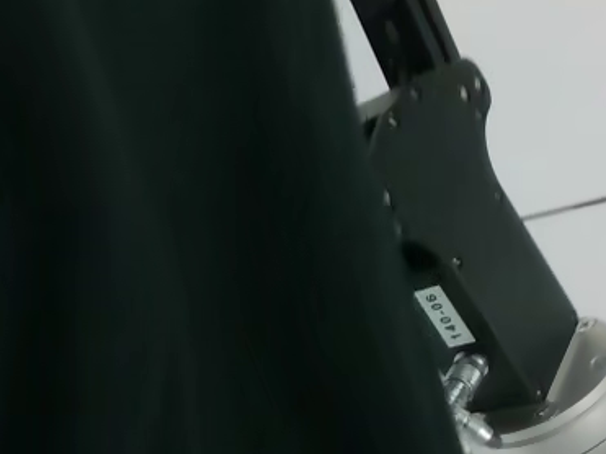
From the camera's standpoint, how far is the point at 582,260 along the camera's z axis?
27.17 inches

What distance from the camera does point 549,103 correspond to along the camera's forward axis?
70.5 cm

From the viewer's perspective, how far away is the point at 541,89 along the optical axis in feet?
2.322

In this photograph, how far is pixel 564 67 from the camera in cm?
70.5

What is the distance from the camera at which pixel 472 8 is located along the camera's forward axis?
2.379 feet

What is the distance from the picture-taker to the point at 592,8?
0.704 metres

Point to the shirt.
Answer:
(41,302)
